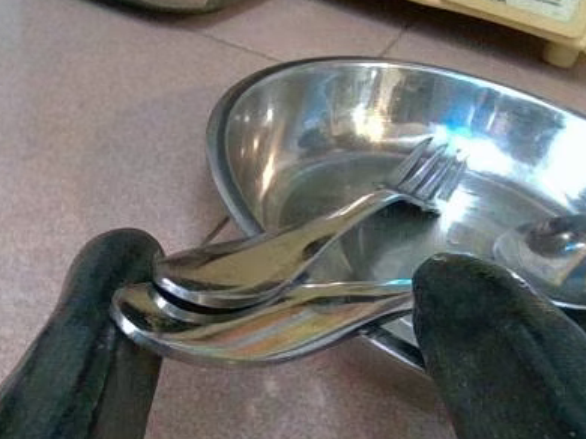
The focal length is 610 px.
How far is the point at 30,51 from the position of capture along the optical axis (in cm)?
23.9

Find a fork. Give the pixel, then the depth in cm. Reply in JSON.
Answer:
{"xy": [376, 202], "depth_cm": 19.3}

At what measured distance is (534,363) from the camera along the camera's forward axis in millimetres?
70

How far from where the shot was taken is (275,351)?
0.098 metres

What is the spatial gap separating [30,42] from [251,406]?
0.191 meters

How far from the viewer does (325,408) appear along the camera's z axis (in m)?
0.133

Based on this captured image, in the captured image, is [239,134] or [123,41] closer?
[239,134]

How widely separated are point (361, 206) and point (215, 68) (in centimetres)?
11.7

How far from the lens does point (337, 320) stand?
0.360ft

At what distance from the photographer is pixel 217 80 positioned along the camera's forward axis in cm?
25.7

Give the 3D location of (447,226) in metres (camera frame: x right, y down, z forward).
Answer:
(0.050, 0.002, 0.200)

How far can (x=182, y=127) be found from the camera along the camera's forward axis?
0.724ft

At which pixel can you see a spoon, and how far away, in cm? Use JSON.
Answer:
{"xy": [576, 259], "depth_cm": 18.4}

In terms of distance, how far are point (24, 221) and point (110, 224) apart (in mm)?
23

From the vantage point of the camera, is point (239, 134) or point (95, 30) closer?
point (239, 134)

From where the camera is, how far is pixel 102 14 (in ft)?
0.931

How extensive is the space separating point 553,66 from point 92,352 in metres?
0.357

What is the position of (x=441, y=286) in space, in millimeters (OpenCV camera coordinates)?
(23, 11, 95)

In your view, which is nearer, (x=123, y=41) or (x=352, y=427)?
(x=352, y=427)
